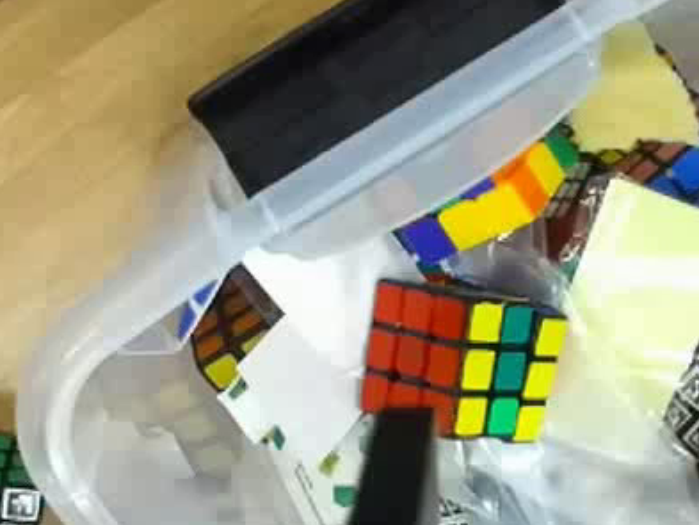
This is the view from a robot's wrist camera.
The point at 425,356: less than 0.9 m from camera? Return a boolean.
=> true
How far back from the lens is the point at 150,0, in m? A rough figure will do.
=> 0.61 m
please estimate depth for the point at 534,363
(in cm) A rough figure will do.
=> 52 cm
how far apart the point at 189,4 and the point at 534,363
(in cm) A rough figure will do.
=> 24 cm
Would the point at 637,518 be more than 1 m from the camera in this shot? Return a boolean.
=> false
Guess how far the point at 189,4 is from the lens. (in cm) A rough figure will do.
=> 62 cm
